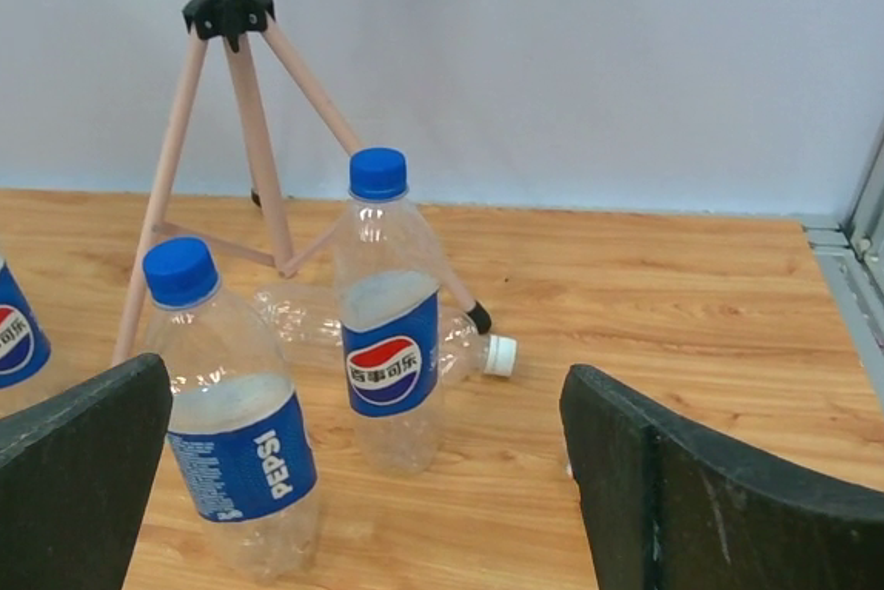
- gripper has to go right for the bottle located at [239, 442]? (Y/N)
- N
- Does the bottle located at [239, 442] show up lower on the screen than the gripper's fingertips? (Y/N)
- Y.
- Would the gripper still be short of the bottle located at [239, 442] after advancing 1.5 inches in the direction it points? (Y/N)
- Y
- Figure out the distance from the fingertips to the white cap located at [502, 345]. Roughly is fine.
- The straight-line distance between the gripper tips and the white cap located at [502, 345] is 15 inches.
